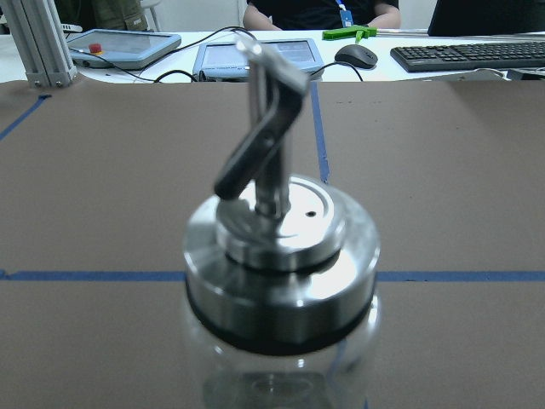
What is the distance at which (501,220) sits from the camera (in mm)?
356

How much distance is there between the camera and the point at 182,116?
53.0 centimetres

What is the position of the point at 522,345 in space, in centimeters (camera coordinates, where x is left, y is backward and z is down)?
(-16.3, -25.7, 9.3)

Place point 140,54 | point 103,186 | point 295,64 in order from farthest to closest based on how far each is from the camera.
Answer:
point 140,54 → point 295,64 → point 103,186

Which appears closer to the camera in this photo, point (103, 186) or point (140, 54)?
point (103, 186)

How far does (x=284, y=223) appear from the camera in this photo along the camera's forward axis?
9.5 centimetres

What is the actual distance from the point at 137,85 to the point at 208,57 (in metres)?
0.370

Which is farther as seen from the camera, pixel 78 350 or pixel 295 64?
pixel 295 64

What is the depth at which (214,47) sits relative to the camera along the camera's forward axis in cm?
101.2

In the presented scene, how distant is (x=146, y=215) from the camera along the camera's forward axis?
36.7cm

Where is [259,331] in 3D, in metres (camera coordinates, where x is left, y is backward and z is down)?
(0.003, -0.090, 0.029)

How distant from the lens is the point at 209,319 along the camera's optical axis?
95 millimetres

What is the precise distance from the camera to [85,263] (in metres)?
0.320

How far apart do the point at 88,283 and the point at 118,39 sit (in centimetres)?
96.2

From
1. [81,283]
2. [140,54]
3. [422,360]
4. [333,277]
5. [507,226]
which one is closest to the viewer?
[333,277]

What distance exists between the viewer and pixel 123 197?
0.390 m

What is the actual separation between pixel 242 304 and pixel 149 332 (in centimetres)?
20.7

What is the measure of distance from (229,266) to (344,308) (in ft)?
0.094

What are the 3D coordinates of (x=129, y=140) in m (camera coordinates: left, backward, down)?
(0.176, -0.481, -0.077)

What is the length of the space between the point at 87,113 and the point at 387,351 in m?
0.488

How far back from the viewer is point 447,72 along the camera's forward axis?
0.921 meters

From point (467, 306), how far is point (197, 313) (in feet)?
0.809

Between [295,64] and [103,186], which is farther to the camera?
[295,64]
